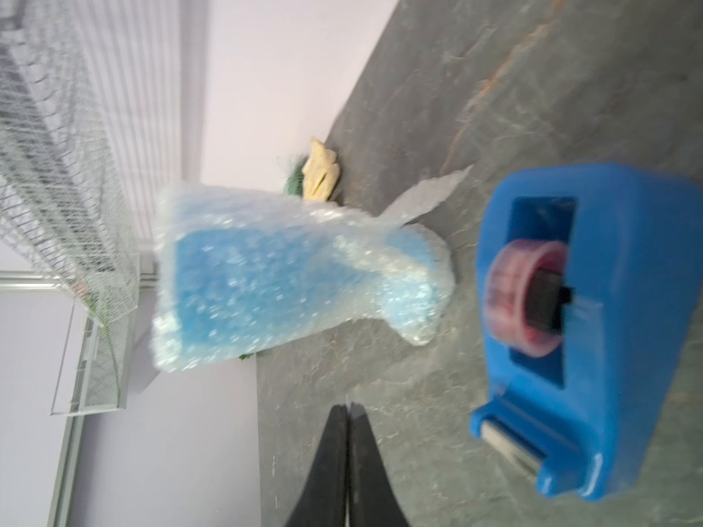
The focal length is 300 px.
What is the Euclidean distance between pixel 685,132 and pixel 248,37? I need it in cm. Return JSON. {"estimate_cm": 35.9}
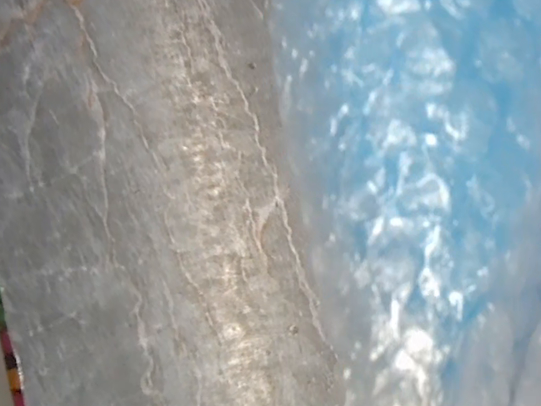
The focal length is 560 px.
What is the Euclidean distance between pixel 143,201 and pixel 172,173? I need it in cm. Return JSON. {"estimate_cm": 1.2}
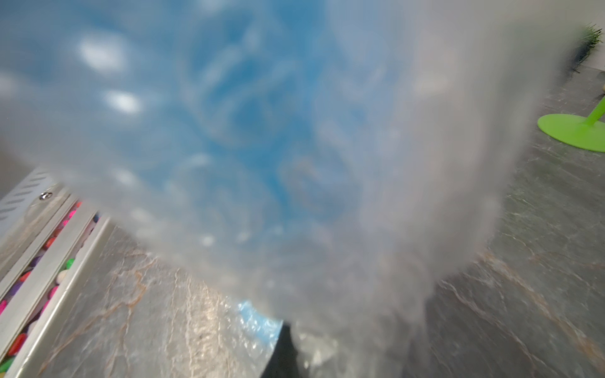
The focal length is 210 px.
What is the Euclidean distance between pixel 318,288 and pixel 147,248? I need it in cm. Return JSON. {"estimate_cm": 15.1}
